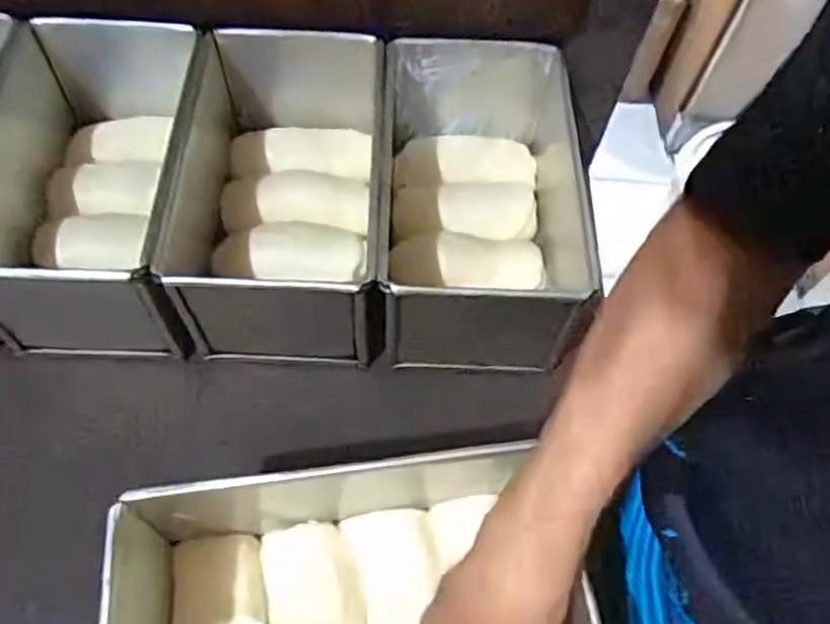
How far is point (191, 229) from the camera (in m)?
0.540
